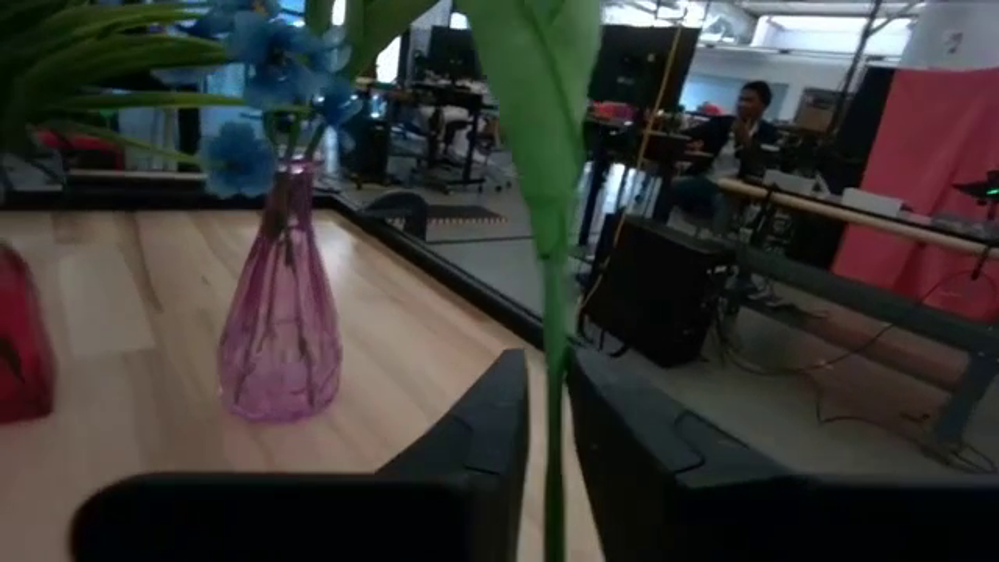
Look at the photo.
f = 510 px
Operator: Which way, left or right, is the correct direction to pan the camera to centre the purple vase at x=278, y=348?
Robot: Left.
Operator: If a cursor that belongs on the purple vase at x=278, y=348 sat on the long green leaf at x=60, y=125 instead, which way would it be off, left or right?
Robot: Left.
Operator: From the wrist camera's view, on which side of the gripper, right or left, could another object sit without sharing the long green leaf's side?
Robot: Right.
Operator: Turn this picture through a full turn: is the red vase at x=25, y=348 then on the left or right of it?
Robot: Left.
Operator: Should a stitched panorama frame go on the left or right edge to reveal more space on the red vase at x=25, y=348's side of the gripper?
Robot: Left.
